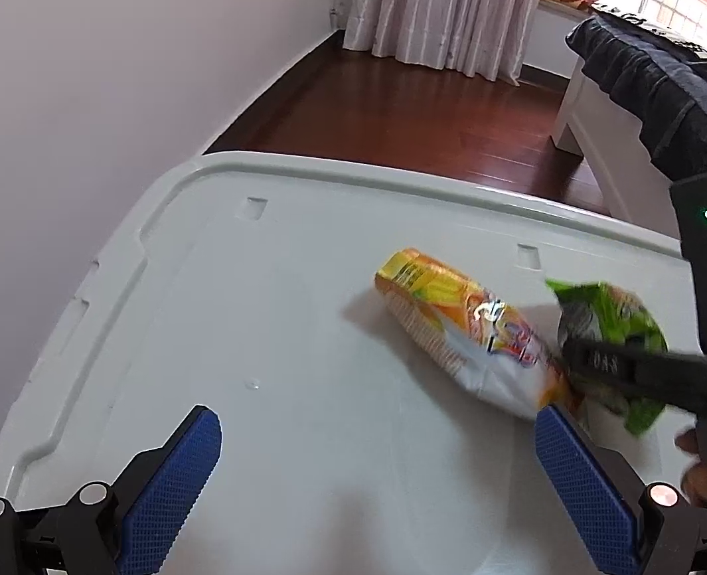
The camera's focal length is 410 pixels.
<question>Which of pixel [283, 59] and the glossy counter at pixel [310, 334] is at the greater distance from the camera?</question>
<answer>pixel [283, 59]</answer>
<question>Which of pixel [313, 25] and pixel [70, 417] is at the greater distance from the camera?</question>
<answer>pixel [313, 25]</answer>
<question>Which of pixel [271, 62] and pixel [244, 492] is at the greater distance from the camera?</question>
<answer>pixel [271, 62]</answer>
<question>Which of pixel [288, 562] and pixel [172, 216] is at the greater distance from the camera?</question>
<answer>pixel [172, 216]</answer>
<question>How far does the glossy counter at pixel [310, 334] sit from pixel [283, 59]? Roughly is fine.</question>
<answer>125cm</answer>
